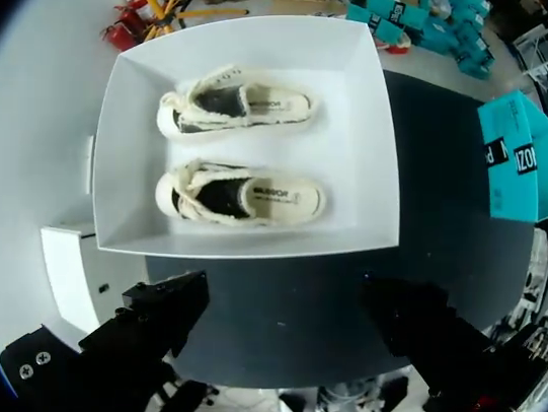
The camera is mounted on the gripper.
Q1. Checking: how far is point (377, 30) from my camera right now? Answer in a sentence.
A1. It's about 85.2 cm away.

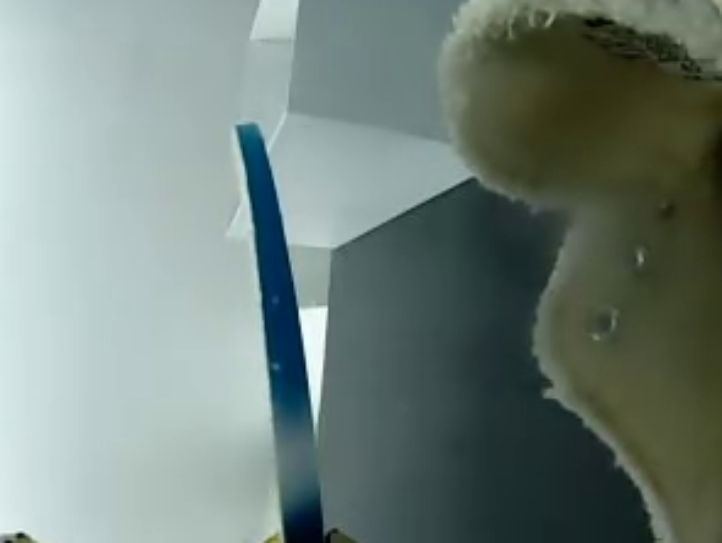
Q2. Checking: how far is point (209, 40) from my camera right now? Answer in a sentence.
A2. It's about 141.6 cm away.

